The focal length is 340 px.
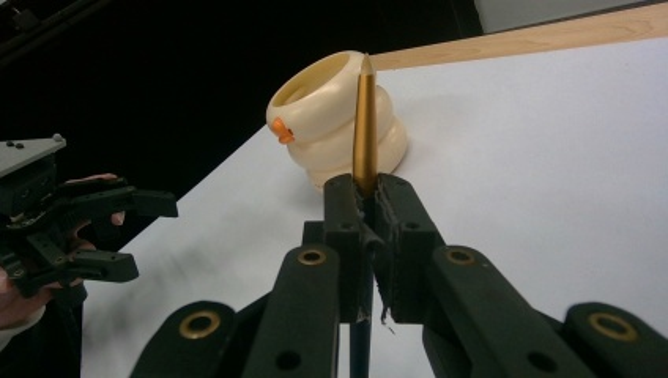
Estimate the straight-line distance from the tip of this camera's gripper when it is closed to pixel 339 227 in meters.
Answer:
0.032

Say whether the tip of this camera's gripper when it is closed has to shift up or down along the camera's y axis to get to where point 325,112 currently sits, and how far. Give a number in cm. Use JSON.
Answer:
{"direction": "up", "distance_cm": 6.6}

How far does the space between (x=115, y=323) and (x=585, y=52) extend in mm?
516

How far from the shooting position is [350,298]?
0.268 ft

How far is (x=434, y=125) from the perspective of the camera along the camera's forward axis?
0.323m

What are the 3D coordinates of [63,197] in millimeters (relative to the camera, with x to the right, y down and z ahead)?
(-232, 7, 293)

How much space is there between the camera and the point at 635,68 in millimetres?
244

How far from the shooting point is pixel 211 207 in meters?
0.448

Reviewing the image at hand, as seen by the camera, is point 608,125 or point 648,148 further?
point 608,125

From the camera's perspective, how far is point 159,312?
0.332 metres

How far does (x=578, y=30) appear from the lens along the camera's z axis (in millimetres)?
353

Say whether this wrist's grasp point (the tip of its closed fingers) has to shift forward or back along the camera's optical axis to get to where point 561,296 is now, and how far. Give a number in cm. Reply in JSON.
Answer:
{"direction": "forward", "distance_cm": 4.8}

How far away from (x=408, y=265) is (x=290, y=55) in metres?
1.244

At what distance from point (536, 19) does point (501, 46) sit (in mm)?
1572

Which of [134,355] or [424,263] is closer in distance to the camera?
[424,263]

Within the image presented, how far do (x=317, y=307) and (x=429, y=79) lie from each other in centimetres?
39.1

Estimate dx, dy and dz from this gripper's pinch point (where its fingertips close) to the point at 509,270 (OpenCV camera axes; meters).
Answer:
(0.086, 0.035, 0.070)

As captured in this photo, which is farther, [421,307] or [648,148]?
[648,148]

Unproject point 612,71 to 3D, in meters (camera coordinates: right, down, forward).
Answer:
(0.210, -0.089, 0.255)

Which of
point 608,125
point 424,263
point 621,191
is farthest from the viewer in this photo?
point 608,125

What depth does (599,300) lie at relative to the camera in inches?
5.97

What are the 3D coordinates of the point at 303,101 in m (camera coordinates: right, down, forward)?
(-0.022, -0.066, 0.255)

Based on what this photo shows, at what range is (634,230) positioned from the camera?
16.5 cm

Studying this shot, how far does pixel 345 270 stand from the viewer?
0.264 feet

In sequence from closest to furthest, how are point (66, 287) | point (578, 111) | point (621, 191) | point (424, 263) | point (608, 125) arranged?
1. point (424, 263)
2. point (621, 191)
3. point (608, 125)
4. point (578, 111)
5. point (66, 287)

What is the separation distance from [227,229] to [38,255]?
0.168m

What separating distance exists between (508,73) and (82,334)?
20.56 inches
